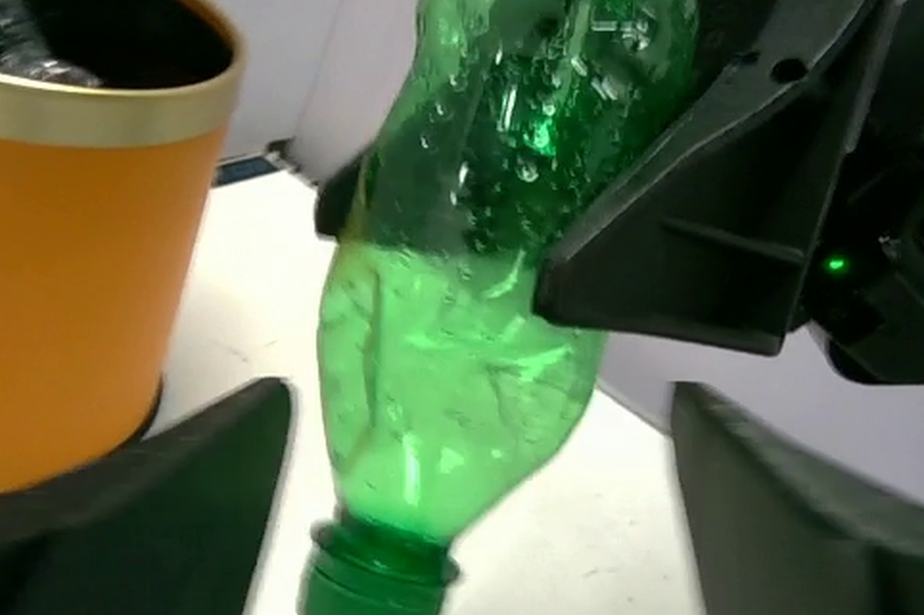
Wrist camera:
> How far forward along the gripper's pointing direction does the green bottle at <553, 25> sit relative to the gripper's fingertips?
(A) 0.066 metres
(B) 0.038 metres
(A) 0.066 metres
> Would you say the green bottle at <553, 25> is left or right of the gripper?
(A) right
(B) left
(A) right
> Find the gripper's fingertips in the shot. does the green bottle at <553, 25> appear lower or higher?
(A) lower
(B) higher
(B) higher
